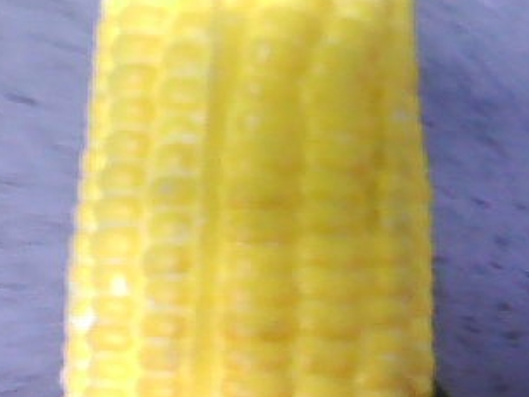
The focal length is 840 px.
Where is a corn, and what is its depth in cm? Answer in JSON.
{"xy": [255, 238], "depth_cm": 9.6}
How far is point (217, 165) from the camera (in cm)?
9.7
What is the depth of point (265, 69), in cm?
9.9
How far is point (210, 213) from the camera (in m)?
0.096
